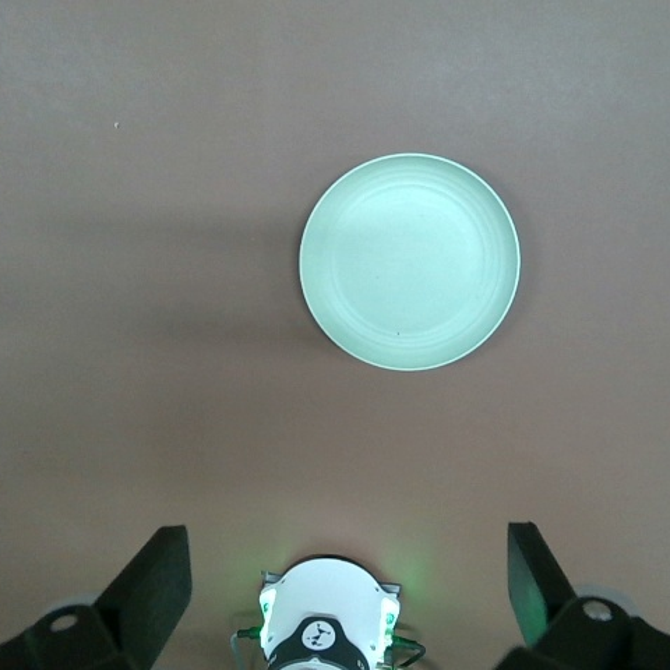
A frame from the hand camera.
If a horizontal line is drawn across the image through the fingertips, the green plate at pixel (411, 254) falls above it.
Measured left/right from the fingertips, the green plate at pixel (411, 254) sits 43 mm to the right.
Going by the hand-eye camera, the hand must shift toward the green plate up.
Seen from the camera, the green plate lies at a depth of 567 mm.
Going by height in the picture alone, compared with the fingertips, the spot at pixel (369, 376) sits higher.
